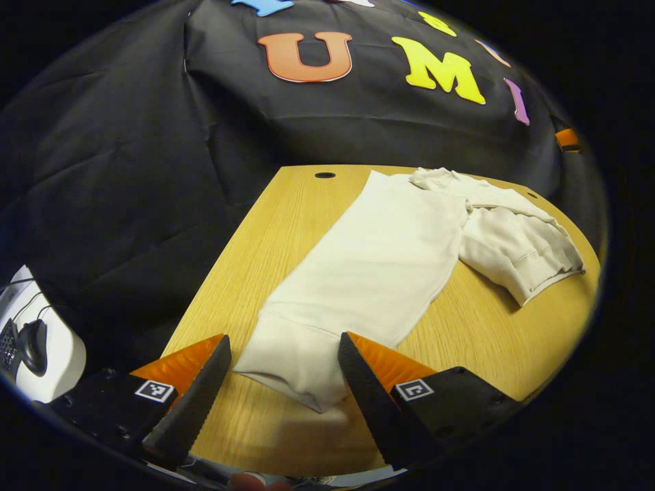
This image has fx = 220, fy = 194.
Operator: How much farther from the viewer is the surface at (170,257) than the surface at (271,298) (inches)? Leave out the unit.
Robot: 15.5
Operator: How much farther from the viewer is the surface at (202,200) than the surface at (173,394) (inches)? Leave out the unit.
Robot: 22.3
Operator: How much farther from the viewer is the surface at (309,111) than the surface at (270,230) (inches)? Leave out the unit.
Robot: 10.8
Operator: Find the distance between the surface at (255,146) and the camera. (in inches) Leave out the unit.
Robot: 24.9
Operator: In three-dimensional space, how far apart are the surface at (173,394) and the surface at (255,146) (inches)? Leave out the unit.
Robot: 29.7
Operator: Work out how far the surface at (202,200) is from the surface at (309,111). (in inches) Leave out the unit.
Robot: 19.0
